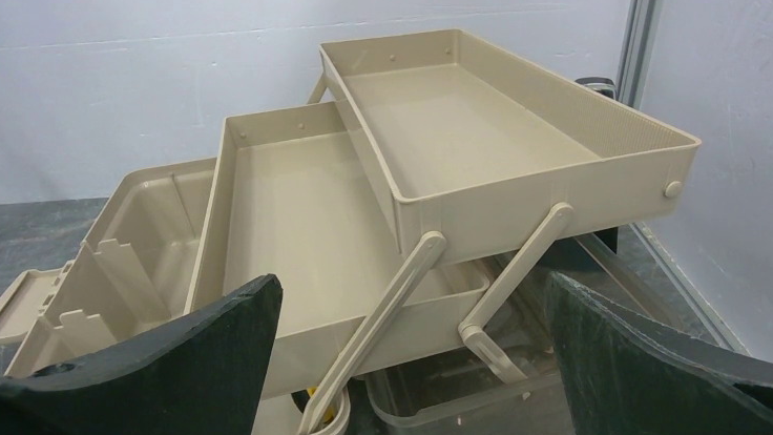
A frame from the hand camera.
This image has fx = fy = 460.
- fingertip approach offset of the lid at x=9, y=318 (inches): 3.7
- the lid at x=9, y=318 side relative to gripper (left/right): left
